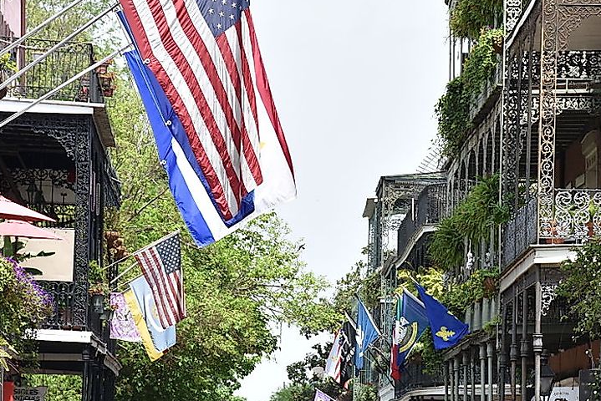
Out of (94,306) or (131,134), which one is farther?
(131,134)

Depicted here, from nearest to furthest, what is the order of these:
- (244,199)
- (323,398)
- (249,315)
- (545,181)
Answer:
(244,199) < (545,181) < (249,315) < (323,398)

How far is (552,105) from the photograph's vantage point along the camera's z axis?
29.3 meters

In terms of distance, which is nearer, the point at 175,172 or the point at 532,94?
the point at 175,172

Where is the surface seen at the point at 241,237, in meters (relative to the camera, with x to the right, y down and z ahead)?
(-1.72, 1.09, 51.48)

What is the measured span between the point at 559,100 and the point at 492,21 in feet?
20.1

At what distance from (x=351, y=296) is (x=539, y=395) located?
152 ft

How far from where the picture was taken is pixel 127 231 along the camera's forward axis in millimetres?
46343

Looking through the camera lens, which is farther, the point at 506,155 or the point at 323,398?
the point at 323,398

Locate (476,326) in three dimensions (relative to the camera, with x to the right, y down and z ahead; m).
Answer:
(4.15, 2.96, 40.92)

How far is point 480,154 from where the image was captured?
128 feet

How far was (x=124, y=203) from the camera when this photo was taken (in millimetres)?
48912

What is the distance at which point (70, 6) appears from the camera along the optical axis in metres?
18.3

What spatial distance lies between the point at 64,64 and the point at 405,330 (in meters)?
10.00

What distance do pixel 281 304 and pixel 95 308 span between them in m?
17.7

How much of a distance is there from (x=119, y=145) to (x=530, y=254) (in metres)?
22.0

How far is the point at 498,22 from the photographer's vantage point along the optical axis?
3552cm

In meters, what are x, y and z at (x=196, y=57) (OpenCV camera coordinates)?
(-1.07, -1.47, 18.11)

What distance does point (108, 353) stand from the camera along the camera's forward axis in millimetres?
37240

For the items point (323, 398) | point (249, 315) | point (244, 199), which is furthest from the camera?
point (323, 398)

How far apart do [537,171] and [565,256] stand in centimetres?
205

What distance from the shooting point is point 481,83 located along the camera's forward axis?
120 feet

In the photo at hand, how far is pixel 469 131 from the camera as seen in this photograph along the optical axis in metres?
39.8
